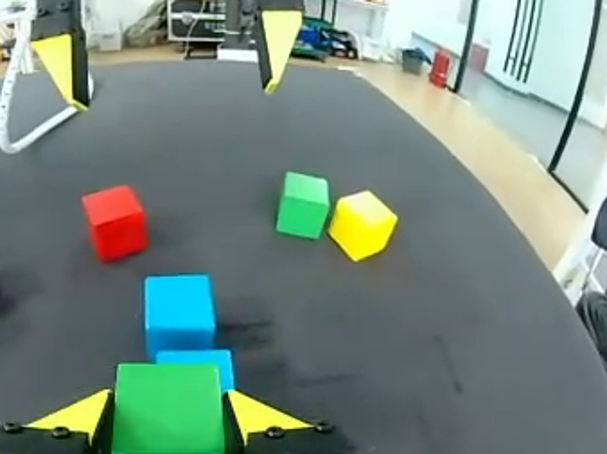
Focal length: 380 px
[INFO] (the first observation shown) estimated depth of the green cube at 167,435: 82 millimetres
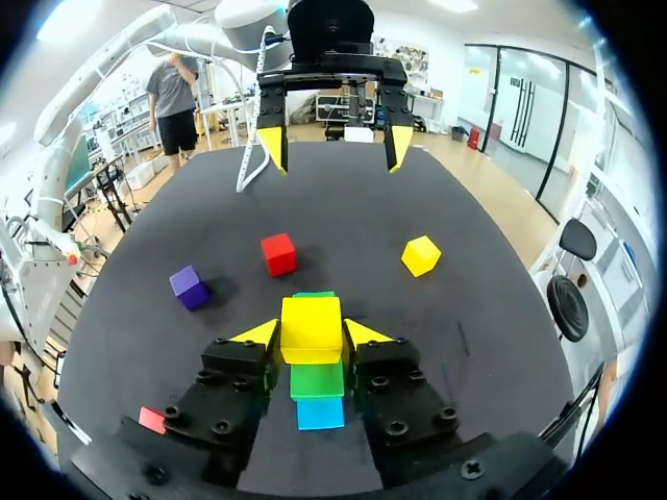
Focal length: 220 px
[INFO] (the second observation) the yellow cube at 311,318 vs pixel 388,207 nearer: The yellow cube at 311,318
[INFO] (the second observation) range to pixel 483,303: 198 millimetres
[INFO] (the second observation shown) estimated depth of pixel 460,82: 2948 millimetres
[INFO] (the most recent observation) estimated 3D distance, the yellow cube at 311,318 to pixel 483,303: 221 millimetres
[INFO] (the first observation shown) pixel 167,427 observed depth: 84 millimetres
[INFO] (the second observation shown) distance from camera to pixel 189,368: 152 millimetres
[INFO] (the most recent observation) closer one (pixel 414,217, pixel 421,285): Pixel 421,285
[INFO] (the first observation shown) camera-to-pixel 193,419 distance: 88 millimetres
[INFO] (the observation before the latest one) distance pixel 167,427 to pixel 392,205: 265 millimetres
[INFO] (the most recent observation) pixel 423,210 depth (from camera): 325 millimetres
